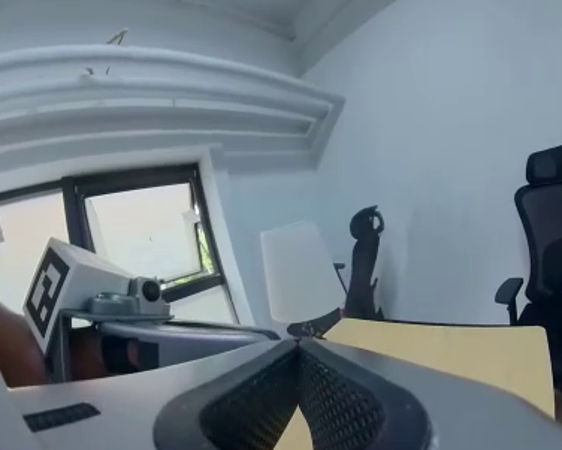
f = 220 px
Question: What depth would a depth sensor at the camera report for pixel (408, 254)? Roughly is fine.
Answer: 1.5 m

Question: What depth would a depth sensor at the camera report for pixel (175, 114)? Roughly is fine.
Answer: 1.4 m

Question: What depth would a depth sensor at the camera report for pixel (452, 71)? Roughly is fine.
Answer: 1.0 m

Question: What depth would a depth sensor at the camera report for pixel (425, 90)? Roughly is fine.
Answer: 1.2 m

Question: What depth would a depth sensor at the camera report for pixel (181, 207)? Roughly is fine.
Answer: 1.7 m

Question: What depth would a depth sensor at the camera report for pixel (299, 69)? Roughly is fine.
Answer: 2.0 m

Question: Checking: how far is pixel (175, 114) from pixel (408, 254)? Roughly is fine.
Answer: 1.9 m

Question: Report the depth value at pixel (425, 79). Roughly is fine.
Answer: 1.2 m

